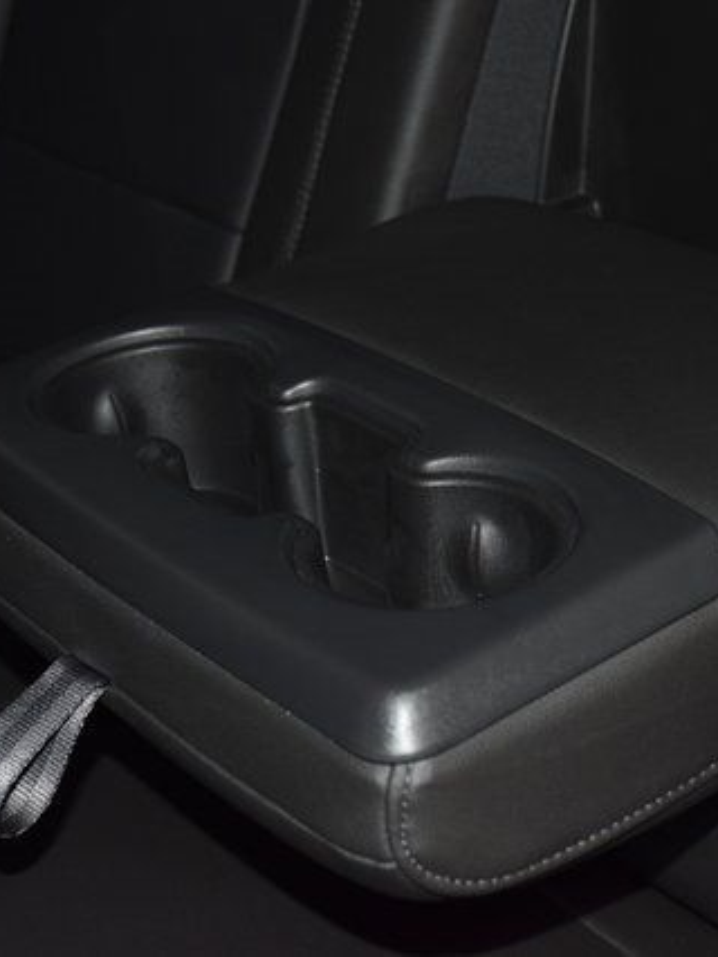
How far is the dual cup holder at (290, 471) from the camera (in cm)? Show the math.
Edges: (79, 362), (528, 583)
True size ≈ 17.6 cm
Apparent size = √((528 - 79)² + (583 - 362)²) = 500 px
Focal length ≈ 2030 px
Depth = focal length × true size / apparent size = 2030 × 17.6 / 500 = 71.5 cm
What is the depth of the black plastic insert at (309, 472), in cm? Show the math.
Edges: (75, 364), (526, 584)
True size ≈ 17.6 cm
Apparent size = √((526 - 75)² + (584 - 364)²) = 502 px
Depth = focal length × true size / apparent size = 2030 × 17.6 / 502 = 71.2 cm
